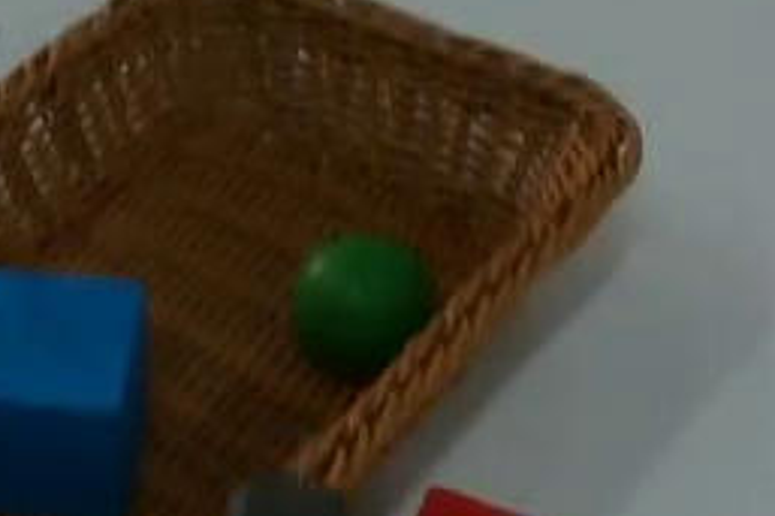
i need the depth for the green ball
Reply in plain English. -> It's about 0.542 m away.
